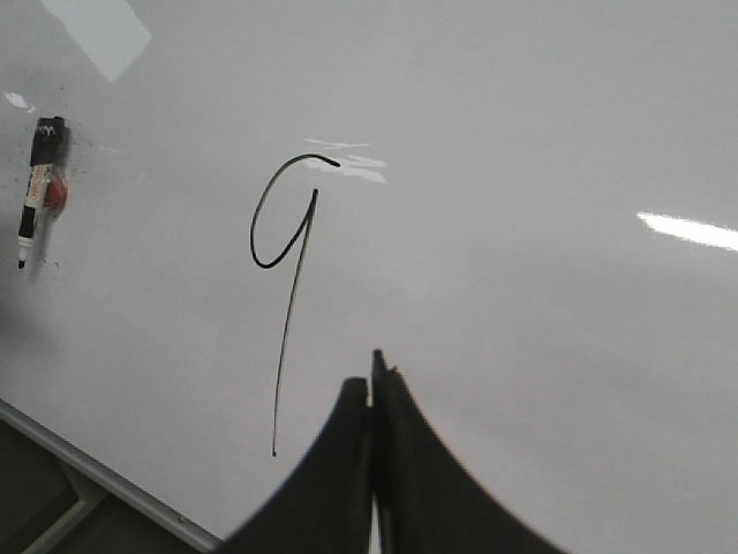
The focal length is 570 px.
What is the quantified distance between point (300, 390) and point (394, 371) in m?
0.080

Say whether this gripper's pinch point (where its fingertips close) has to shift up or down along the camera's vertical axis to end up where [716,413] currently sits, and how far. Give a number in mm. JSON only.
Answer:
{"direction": "down", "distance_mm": 43}

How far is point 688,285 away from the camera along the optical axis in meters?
0.295

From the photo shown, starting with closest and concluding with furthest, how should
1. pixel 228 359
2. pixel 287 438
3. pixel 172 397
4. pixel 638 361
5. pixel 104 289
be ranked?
pixel 638 361, pixel 287 438, pixel 228 359, pixel 172 397, pixel 104 289

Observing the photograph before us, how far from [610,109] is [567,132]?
0.080 ft

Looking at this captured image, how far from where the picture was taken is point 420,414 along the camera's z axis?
9.3cm

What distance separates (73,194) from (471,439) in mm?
416

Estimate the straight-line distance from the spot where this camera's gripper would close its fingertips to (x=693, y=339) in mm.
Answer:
242

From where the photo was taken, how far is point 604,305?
31.4 cm

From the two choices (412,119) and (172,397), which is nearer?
(412,119)

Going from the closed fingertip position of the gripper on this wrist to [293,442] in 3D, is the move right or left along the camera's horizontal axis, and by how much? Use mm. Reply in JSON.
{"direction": "left", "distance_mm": 55}

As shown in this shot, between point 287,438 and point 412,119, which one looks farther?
point 287,438

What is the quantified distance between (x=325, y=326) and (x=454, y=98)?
17.6 cm

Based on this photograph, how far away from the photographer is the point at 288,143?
1.377 ft

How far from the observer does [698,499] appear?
11.44 inches

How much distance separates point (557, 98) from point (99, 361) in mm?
439

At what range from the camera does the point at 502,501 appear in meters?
0.339

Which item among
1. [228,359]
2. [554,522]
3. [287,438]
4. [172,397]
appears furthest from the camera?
[172,397]

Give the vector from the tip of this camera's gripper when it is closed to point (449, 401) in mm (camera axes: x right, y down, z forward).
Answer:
(50, 54, 240)

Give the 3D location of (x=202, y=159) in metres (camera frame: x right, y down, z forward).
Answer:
(-0.131, -0.083, 0.459)

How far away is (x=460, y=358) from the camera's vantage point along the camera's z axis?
0.354m

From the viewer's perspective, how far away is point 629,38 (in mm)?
310

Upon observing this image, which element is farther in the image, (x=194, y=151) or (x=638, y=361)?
(x=194, y=151)

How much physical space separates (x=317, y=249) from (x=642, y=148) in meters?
0.215

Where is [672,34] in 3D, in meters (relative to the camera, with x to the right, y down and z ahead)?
(0.161, -0.120, 0.300)

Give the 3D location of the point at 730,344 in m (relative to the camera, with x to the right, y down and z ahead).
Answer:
(0.182, 0.040, 0.285)

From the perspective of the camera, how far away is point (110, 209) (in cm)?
50.8
